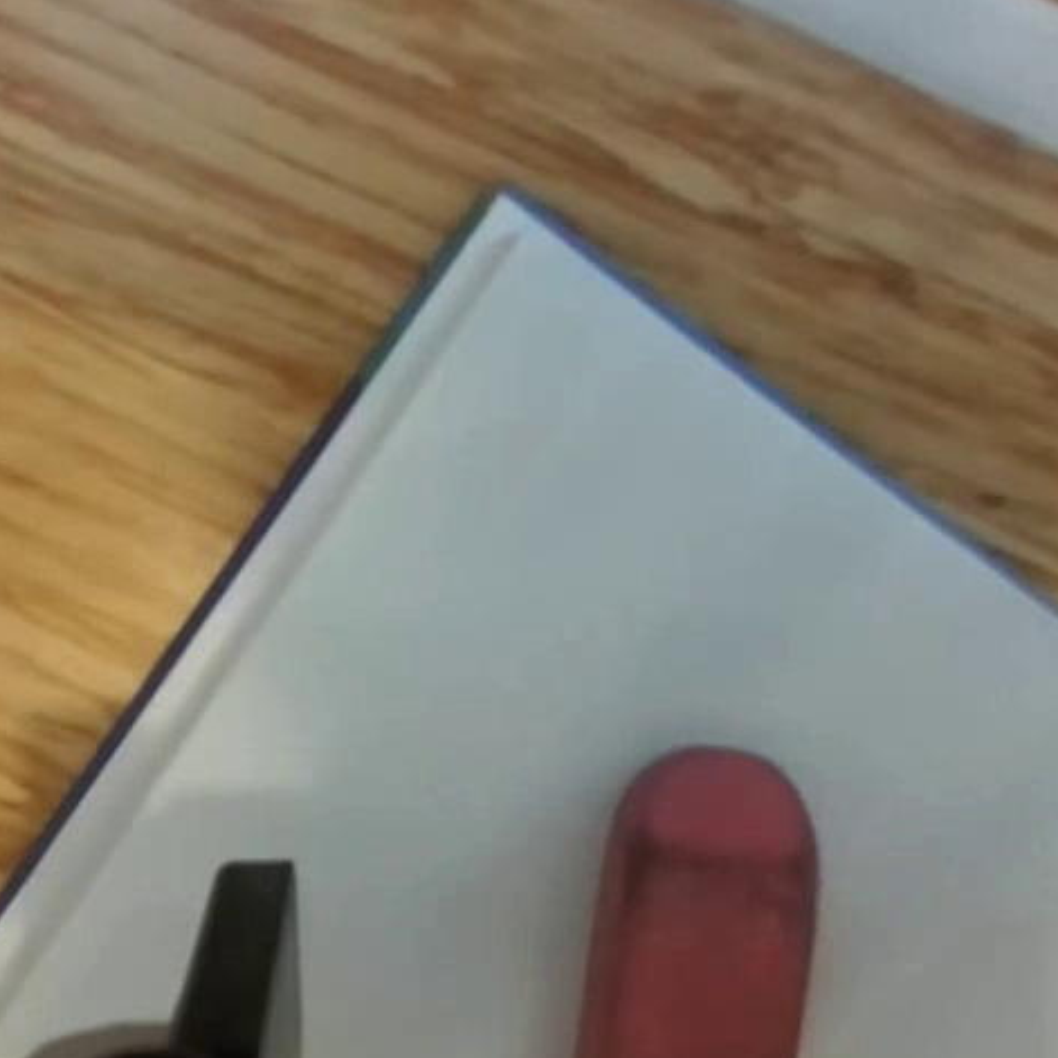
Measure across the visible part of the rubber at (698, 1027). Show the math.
Real size ~ 2.2 cm
Endpoints: (581, 1010), (799, 1042)
Size in pixels = sqrt((799 - 581)**2 + (1042 - 1010)**2) = 220 px
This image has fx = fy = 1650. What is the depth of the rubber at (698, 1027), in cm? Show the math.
Distance = focal length * real size / size in pixels = 1650 * 2.2 / 220 = 16.5 cm
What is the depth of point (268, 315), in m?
0.189
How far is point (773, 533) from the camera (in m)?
0.191
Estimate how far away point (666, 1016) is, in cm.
16.4
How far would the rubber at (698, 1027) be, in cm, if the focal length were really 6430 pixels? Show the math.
Distance = focal length * real size / size in pixels = 6430 * 2.2 / 220 = 64.3 cm
